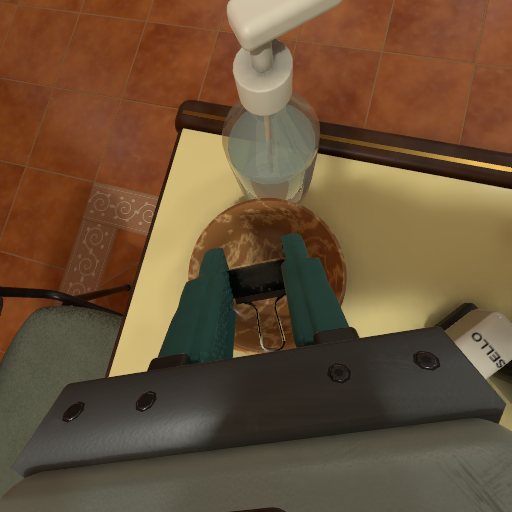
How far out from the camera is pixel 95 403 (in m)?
0.064

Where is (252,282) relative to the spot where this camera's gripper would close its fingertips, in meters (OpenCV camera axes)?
(-0.002, 0.011, -0.007)

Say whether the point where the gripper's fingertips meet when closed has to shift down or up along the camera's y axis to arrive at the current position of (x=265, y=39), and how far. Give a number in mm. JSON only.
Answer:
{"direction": "up", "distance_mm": 86}

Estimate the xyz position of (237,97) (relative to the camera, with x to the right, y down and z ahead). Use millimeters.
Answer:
(-76, -648, 1111)

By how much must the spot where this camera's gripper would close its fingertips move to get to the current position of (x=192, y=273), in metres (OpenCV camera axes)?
(-0.048, 0.009, 0.050)

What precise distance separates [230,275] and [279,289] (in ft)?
0.090

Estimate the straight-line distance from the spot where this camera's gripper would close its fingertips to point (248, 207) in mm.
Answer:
67

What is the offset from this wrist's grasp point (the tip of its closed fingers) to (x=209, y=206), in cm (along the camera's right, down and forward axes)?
(-4.5, -5.2, 10.9)

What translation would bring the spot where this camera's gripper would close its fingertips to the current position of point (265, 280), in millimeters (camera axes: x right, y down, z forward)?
(5, 9, -7)

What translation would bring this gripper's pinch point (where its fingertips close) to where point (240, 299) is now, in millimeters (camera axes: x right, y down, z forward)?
(-9, 21, 1)

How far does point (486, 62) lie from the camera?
101.3 centimetres

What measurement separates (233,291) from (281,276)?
2.7 cm

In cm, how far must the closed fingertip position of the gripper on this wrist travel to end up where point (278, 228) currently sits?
8.6

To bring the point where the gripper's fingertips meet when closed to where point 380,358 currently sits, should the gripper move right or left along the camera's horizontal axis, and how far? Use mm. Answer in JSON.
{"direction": "right", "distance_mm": 26}

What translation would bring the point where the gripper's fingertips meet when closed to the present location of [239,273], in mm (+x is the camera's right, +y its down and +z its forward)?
(-9, 6, -6)

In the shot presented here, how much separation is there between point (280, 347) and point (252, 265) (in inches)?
1.97

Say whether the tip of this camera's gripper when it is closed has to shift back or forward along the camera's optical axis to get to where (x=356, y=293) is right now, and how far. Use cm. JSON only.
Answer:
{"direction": "forward", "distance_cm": 8.4}

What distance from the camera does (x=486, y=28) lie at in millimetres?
1029

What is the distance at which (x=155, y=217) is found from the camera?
0.896ft

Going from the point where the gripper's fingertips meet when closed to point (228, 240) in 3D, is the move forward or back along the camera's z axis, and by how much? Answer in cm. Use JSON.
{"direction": "forward", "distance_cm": 7.8}
